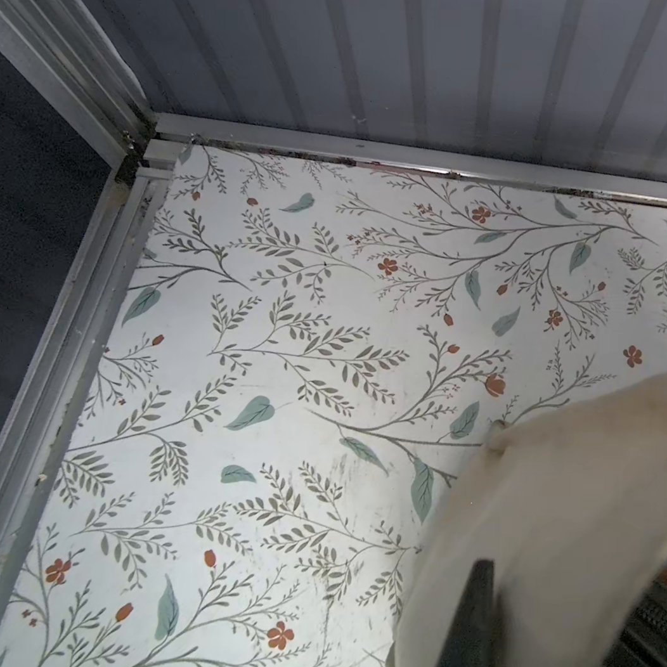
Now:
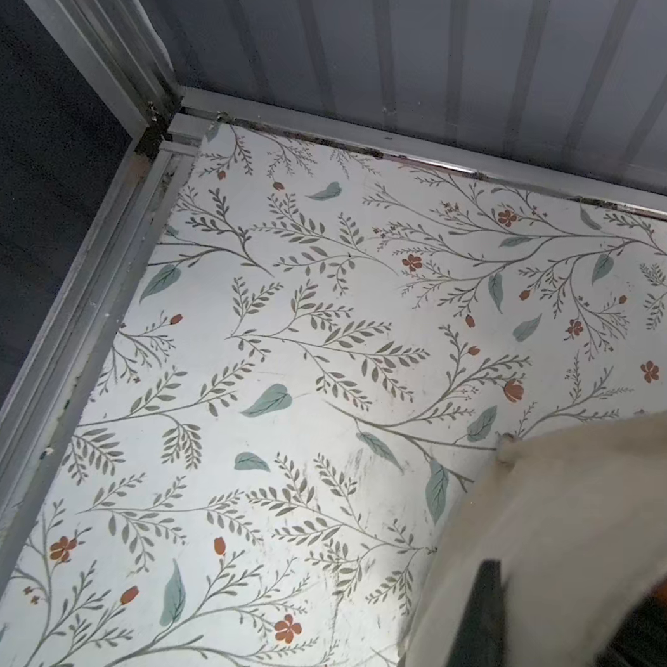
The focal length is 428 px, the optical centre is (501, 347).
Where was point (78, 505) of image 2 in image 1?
[71, 527]
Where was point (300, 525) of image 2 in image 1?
[288, 533]
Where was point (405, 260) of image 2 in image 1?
[381, 265]
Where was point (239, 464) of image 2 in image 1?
[226, 477]
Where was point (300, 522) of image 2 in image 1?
[288, 530]
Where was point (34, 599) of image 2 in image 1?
[32, 622]
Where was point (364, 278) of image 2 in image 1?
[341, 285]
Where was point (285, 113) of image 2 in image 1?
[257, 130]
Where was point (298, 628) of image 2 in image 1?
[291, 634]
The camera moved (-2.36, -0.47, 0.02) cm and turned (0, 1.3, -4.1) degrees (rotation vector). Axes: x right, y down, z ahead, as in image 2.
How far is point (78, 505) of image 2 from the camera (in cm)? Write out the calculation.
Match in image 1: (71, 527)
Lens distortion: small, but non-square pixels can throw off triangulation
Depth by eye ≈ 26.2 cm
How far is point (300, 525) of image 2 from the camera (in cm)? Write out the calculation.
Match in image 1: (288, 533)
Lens distortion: small, but non-square pixels can throw off triangulation
Depth by eye ≈ 27.8 cm
